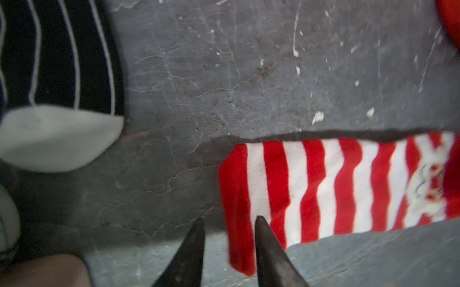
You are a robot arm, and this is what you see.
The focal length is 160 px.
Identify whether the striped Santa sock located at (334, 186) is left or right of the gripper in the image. Right
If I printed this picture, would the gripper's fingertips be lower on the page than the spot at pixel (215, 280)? No
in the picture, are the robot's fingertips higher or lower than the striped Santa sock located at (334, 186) Lower
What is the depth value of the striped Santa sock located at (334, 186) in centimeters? 12.7 cm
